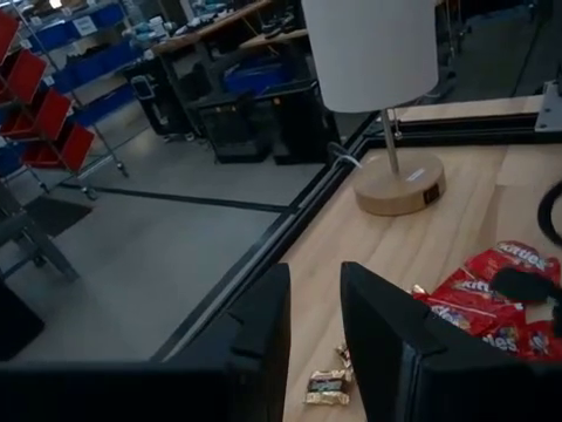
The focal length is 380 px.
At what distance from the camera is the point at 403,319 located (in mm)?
70

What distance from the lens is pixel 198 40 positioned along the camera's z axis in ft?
10.989

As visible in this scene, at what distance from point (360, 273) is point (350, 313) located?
0.010 meters

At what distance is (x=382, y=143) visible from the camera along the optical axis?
29.36 inches

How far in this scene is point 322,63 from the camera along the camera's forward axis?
489 mm

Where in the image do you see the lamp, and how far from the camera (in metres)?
[378, 70], 0.455 metres

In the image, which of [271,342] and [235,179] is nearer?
[271,342]

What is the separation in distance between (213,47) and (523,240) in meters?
3.688

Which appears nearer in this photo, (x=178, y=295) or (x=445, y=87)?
(x=178, y=295)

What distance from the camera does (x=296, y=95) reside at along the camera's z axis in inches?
98.24

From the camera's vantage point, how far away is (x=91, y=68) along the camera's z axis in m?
4.503

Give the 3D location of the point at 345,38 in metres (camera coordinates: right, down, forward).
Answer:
(0.076, -0.203, 0.447)

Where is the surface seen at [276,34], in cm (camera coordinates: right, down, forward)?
(-3.5, -148.0, 318.6)

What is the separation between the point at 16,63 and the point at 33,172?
161.1 cm

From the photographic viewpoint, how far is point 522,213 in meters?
0.485

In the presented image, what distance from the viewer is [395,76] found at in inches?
18.02

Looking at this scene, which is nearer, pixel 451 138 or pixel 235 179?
pixel 451 138

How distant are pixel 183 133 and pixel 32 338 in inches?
103.40
